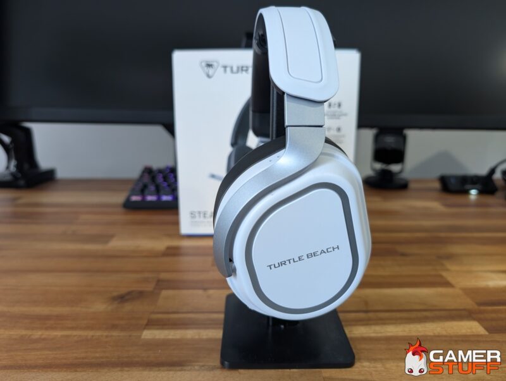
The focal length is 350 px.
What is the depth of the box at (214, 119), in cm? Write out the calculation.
Edges: (174, 139), (356, 139)
Actual span ≈ 26.4 cm
Span in the image = 356 - 174 = 182 px
Distance = focal length × actual span / span in the image = 350 × 26.4 / 182 = 50.8 cm
